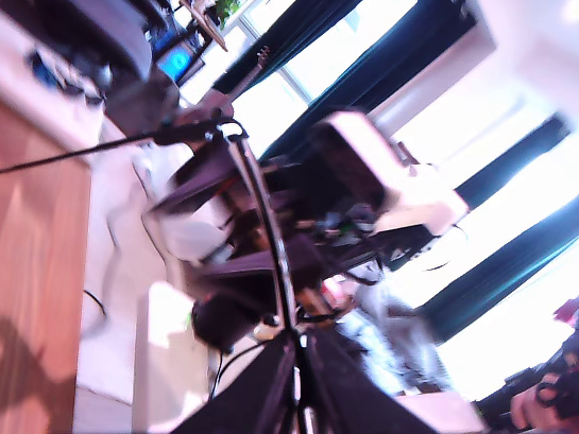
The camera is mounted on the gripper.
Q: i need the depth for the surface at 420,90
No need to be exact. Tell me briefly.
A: From the lens, the surface at 420,90 is about 381 cm away.
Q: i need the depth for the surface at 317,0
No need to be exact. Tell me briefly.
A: From the lens, the surface at 317,0 is about 336 cm away.
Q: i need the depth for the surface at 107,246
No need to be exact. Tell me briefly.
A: From the lens, the surface at 107,246 is about 197 cm away.
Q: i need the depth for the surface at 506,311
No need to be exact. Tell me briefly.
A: From the lens, the surface at 506,311 is about 353 cm away.
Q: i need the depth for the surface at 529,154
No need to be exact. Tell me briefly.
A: From the lens, the surface at 529,154 is about 362 cm away.
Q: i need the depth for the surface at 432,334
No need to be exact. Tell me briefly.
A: From the lens, the surface at 432,334 is about 362 cm away.
